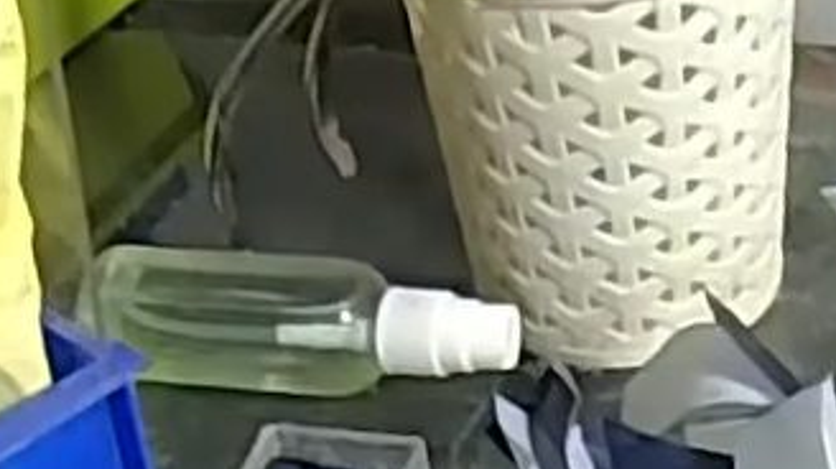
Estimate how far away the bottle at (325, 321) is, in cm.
42.0
